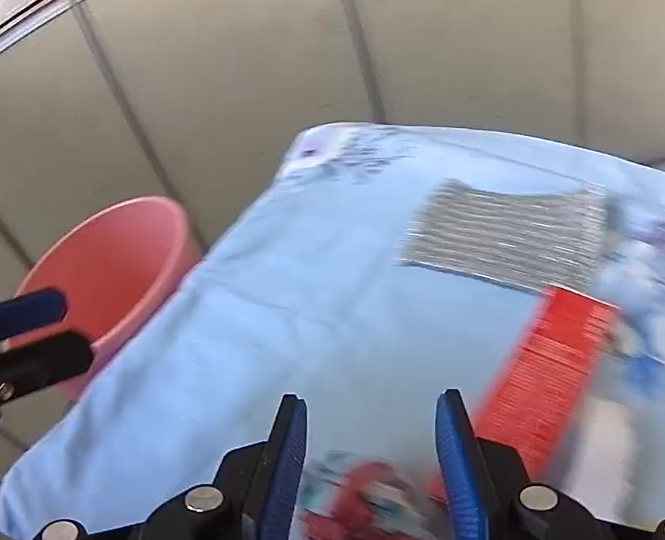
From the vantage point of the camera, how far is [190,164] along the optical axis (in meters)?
0.830

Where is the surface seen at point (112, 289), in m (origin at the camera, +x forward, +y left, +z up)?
(0.546, 0.264, -0.023)

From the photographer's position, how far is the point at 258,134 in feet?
2.666

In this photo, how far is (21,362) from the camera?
150mm

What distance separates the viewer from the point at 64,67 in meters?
0.667

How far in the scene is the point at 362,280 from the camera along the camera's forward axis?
33.3 centimetres

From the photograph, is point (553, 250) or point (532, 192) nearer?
point (553, 250)

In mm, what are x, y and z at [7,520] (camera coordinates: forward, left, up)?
(258, 236, -174)

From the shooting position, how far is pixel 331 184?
41.7cm

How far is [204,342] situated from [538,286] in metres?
0.225

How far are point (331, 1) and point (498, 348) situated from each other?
622mm

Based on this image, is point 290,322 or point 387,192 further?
point 387,192

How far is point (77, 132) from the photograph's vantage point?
746 millimetres

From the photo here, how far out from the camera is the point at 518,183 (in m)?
0.344

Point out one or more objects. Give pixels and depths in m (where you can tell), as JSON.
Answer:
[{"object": "silvery mesh sheet", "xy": [507, 232]}, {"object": "long red box", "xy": [554, 372], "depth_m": 0.220}, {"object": "light-blue cloth", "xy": [225, 344], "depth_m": 0.327}, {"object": "crumpled red wrapper", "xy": [367, 532], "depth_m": 0.169}]

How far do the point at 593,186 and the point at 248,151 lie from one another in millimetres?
632

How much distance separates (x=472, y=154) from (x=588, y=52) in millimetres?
618
